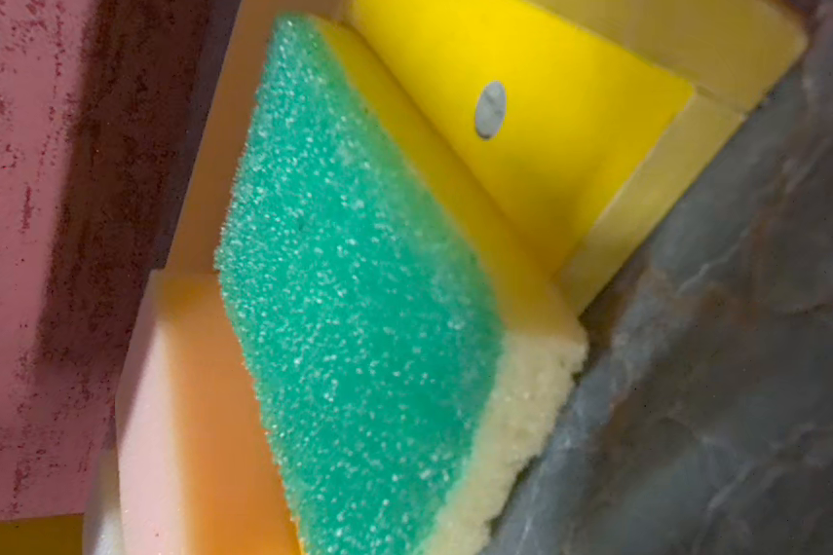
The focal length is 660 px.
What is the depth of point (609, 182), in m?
0.096
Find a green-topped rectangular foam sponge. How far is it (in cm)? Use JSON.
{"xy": [414, 342], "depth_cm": 10.4}
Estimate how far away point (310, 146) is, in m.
0.132
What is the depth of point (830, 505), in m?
0.082
